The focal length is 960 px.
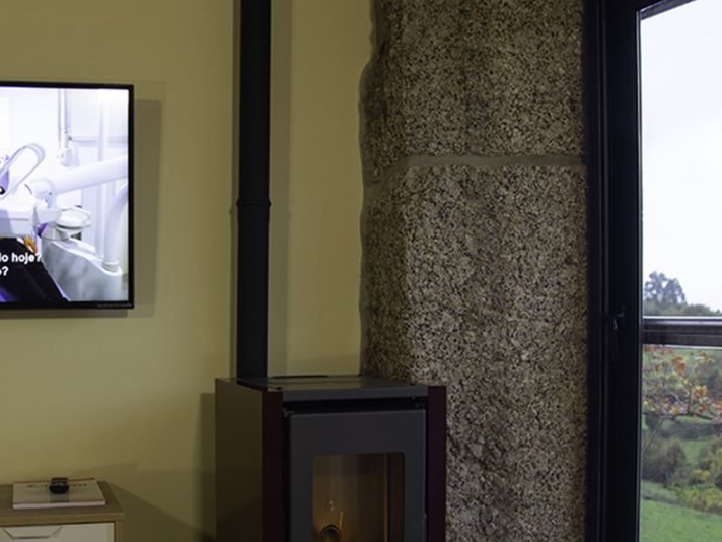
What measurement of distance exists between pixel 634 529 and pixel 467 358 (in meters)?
0.70

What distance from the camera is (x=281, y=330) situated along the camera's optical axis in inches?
120

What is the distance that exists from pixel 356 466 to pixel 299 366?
0.62m

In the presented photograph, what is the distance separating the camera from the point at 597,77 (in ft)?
9.99

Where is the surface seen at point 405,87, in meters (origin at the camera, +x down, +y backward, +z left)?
(-0.54, -2.88, -0.12)

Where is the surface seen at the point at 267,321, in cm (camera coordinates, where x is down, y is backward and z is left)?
(15, -292, 29)

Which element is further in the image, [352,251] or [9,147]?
[352,251]

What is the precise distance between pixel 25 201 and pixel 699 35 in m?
1.90

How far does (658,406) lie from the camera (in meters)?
2.84

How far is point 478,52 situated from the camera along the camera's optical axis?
294 cm

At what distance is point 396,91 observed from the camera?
115 inches

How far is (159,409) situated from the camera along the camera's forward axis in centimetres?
291

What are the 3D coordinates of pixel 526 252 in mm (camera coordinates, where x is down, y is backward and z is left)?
(-54, -2948, -489)

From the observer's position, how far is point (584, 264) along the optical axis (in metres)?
3.04

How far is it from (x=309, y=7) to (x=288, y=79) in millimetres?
243

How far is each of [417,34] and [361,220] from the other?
0.61m

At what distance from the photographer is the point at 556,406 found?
9.75 feet

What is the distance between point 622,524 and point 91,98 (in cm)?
200

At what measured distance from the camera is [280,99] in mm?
3077
